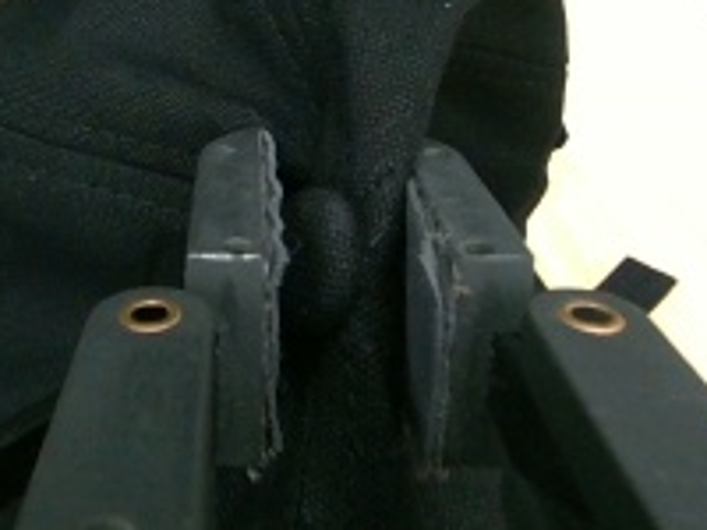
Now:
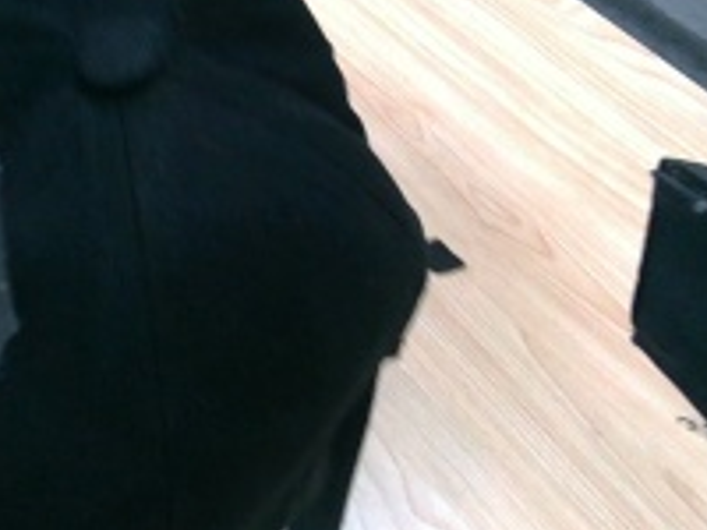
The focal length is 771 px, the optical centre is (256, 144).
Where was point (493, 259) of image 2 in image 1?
hidden
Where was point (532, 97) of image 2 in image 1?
[691, 172]
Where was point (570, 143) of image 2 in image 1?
out of view
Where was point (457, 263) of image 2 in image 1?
hidden
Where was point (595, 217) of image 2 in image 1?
out of view
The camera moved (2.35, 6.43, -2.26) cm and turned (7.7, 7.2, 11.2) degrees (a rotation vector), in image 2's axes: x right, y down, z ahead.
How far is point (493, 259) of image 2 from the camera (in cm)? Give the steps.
Same point in image 1: hidden, so can't triangulate
Depth ≈ 42.5 cm
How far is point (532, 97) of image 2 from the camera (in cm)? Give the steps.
Same point in image 1: (691, 172)
Lens distortion: small
Without the rotation = (691, 172) rotated by (-7.7, -7.2, -11.2) degrees = (581, 200)
Parallax in y = 200 - 97 = 103 px
Pixels from centre = 200 - 144 = 56 px
Depth = (focal length × move down - pixels from centre × move ahead) / parallax = (771 × 6.43 - 56 × (-2.26)) / 103 = (4957.53 - (-126.56)) / 103 = 5084.09 / 103 = 49.4 cm
